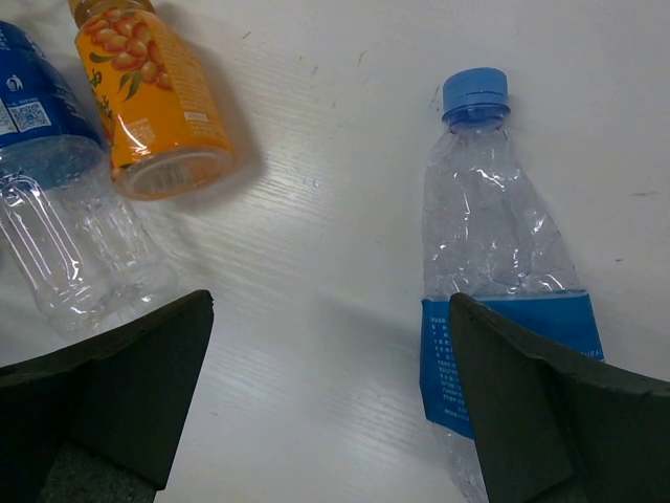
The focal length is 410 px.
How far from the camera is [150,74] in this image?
0.620 ft

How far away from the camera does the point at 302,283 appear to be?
0.784 ft

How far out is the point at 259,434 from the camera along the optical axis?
24.5cm

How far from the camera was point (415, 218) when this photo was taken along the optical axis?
0.758 ft

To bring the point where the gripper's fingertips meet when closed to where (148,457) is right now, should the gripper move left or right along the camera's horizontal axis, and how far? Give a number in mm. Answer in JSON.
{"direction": "left", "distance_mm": 44}

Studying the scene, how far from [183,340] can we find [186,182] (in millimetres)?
125

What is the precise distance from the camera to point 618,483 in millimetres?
61

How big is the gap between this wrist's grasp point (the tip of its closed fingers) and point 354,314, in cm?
9.0

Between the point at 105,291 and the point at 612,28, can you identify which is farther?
the point at 105,291

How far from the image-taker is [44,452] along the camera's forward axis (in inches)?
2.70

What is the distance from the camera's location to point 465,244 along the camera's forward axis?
0.20 meters

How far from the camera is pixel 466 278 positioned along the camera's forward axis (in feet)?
0.64

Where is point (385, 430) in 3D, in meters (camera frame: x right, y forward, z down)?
(0.024, 0.236, 0.105)

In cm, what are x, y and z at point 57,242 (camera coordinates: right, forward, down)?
(-16.6, 23.5, -0.3)

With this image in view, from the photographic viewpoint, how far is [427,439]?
23.4 centimetres

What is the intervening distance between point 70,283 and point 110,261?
0.079 ft

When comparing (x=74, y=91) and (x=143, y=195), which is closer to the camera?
(x=143, y=195)

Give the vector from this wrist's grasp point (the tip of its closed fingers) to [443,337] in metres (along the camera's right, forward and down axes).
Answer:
(0.052, 0.043, 0.023)

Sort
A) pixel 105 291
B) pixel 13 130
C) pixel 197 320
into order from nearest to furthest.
pixel 197 320 < pixel 13 130 < pixel 105 291

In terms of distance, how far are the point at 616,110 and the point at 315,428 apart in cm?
24.2

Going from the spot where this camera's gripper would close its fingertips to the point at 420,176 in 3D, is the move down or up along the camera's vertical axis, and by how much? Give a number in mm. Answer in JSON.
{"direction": "up", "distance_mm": 59}

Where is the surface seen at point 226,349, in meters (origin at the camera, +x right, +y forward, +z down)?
(-0.070, 0.245, 0.060)

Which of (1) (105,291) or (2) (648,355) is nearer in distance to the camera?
(2) (648,355)

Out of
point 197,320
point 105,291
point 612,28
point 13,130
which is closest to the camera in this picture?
point 197,320

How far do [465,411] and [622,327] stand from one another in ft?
0.35

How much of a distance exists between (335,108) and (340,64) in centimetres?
2.5

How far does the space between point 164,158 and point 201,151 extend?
0.02 meters
